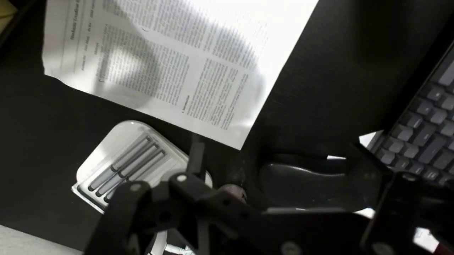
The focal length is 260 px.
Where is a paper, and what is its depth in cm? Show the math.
Position in the image: (182, 58)
Edges: (46, 74), (278, 74)
Apparent span = 278 - 46 = 232 px
Physical span: about 30.1 cm
Depth = focal length * physical span / apparent span = 260 * 30.1 / 232 = 33.7 cm
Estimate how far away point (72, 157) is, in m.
0.41
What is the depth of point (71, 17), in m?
0.31
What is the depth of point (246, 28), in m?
0.30
